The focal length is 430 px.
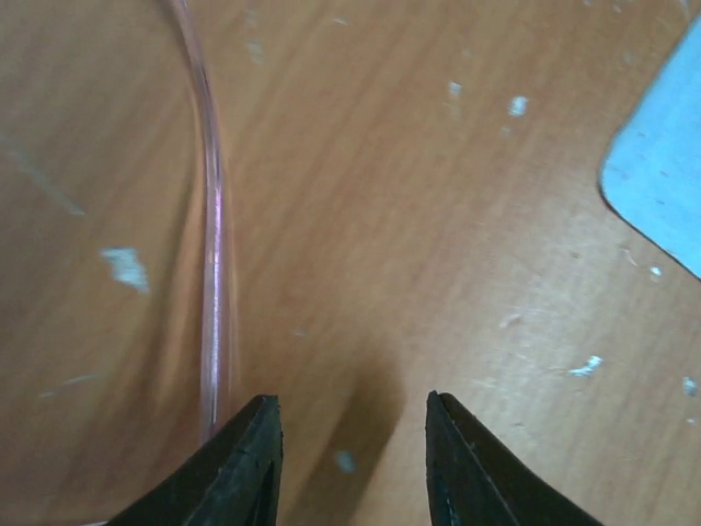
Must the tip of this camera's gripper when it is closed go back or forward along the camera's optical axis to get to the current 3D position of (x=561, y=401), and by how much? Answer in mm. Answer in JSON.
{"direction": "forward", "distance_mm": 19}

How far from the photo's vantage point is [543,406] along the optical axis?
0.370ft

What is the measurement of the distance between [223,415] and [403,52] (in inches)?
4.06

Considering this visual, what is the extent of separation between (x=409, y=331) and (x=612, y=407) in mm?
61

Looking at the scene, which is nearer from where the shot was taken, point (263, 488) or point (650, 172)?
point (263, 488)

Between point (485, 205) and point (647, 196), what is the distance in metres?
0.048

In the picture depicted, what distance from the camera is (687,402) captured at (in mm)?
118

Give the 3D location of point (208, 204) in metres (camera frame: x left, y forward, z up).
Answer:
(0.034, 0.105, 0.015)

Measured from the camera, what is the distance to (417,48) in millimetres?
113

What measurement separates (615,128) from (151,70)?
124 millimetres

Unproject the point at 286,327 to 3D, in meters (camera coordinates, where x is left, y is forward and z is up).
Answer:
(0.015, 0.106, -0.015)

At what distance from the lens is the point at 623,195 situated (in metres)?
0.118

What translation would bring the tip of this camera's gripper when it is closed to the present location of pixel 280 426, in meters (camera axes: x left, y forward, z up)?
(0.016, 0.002, -0.002)

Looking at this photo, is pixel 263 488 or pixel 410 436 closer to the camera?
pixel 263 488

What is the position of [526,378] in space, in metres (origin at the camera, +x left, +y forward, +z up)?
(-0.047, 0.113, -0.030)

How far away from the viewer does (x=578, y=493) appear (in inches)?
4.45

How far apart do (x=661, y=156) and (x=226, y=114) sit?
120 millimetres

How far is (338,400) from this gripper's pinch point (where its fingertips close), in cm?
1.2

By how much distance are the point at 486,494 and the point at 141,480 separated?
0.083 meters

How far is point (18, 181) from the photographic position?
0.100 metres

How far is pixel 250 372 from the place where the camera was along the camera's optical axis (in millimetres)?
104

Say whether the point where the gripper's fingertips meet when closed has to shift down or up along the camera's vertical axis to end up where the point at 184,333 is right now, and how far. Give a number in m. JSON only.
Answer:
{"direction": "up", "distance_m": 0.018}

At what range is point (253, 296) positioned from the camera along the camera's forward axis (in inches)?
4.14

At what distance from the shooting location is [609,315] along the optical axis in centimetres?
11.6

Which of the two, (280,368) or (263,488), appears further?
(280,368)
